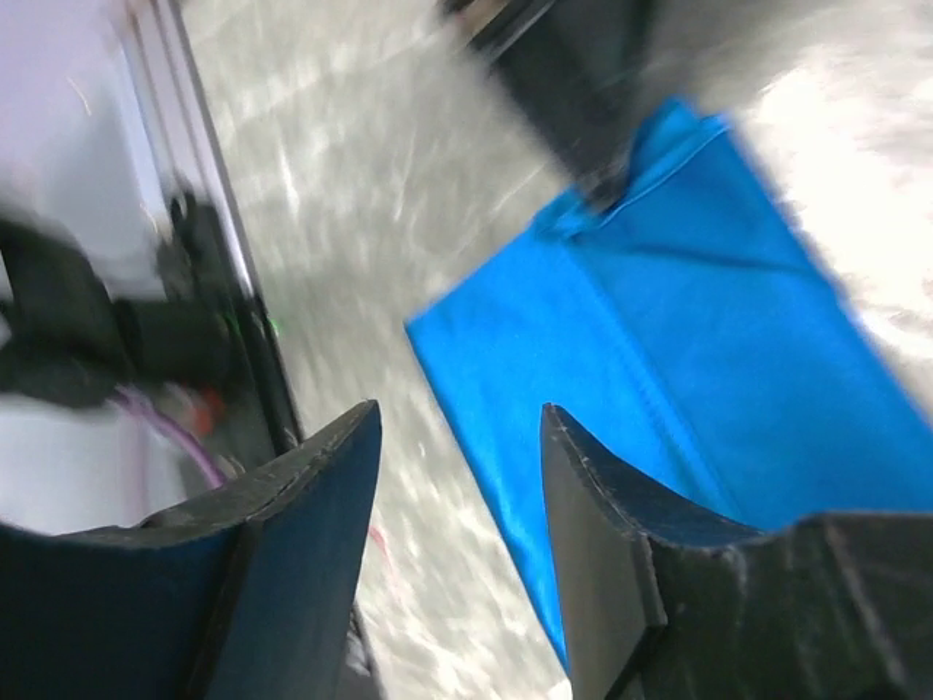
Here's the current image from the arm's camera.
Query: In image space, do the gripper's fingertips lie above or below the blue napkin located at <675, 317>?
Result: Below.
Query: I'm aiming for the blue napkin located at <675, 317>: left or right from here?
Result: Right.
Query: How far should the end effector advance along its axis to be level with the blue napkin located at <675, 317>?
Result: 0.072 meters.
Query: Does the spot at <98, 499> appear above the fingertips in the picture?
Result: No.
